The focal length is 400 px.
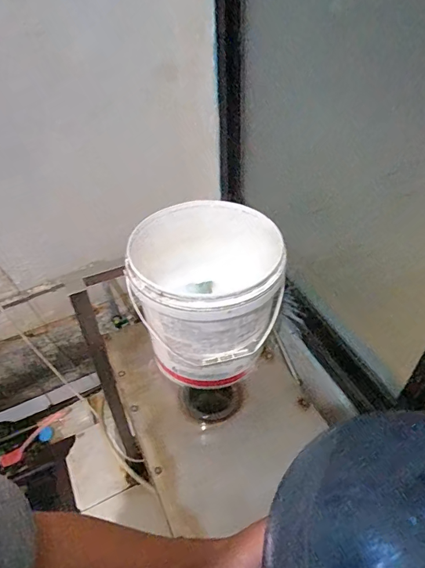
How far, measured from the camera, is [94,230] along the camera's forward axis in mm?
1333

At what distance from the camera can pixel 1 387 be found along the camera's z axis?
1.38 metres

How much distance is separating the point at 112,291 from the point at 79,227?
250 mm

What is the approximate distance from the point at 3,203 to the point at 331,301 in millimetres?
890

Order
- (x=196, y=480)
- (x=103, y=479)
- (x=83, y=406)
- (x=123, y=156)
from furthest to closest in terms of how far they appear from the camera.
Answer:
1. (x=83, y=406)
2. (x=103, y=479)
3. (x=123, y=156)
4. (x=196, y=480)

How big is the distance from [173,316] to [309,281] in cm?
38.9

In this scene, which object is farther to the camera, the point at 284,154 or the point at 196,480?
the point at 284,154

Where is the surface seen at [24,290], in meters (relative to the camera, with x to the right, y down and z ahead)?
(-0.578, 0.020, 1.207)

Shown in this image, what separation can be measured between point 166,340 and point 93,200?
63.7cm

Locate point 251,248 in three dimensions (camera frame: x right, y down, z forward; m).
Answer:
(0.092, -0.084, 0.941)

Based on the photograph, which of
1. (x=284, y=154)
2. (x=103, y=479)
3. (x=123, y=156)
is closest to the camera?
(x=284, y=154)

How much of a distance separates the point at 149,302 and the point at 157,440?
309mm

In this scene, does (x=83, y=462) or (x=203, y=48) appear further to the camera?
(x=83, y=462)

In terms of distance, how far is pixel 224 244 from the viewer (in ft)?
3.04

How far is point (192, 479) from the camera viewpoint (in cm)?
77.5

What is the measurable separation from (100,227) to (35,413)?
0.82 metres

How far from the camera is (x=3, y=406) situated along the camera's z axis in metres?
1.46

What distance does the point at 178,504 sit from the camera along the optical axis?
0.70m

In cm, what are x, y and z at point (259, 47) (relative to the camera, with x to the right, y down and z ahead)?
(10.3, -51.8, 87.4)

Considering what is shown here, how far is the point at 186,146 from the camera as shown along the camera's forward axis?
1.40 meters

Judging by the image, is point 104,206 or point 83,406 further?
point 83,406

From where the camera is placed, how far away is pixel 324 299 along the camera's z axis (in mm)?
951

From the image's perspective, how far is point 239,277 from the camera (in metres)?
1.00
